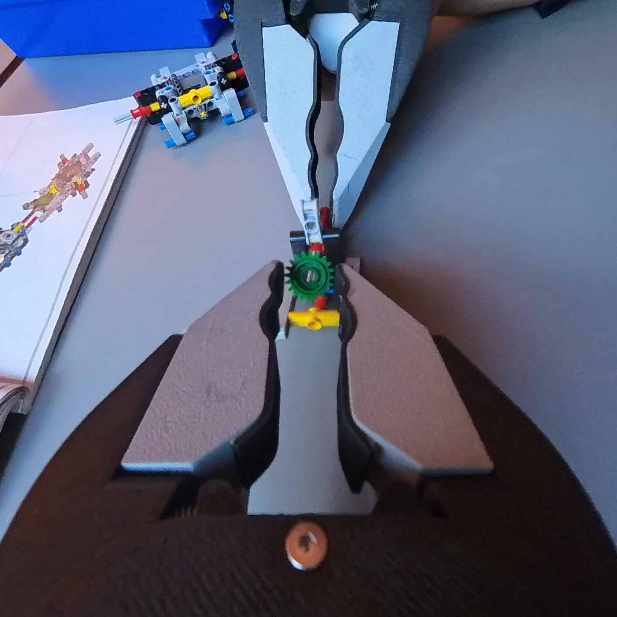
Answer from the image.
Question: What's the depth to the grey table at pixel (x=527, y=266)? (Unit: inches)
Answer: about 6.8 in

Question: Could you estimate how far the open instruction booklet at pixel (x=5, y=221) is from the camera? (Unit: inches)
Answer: about 10.6 in

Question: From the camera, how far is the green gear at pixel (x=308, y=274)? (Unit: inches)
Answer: about 6.2 in

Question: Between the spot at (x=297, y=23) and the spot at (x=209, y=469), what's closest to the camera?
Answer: the spot at (x=209, y=469)

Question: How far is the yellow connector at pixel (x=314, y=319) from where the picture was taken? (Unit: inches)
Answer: about 6.6 in

